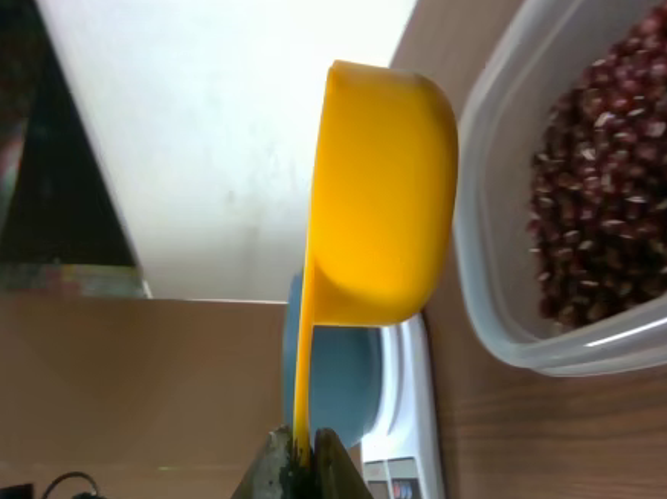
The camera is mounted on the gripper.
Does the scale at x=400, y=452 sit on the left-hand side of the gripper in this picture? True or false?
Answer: False.
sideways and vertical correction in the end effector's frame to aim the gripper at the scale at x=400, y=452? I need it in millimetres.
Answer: right by 71, down by 228
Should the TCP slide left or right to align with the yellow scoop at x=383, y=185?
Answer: right
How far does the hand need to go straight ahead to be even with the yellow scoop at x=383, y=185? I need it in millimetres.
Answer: 31
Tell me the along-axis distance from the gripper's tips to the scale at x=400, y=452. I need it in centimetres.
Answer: 22.9
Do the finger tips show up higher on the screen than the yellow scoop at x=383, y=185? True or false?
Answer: False.
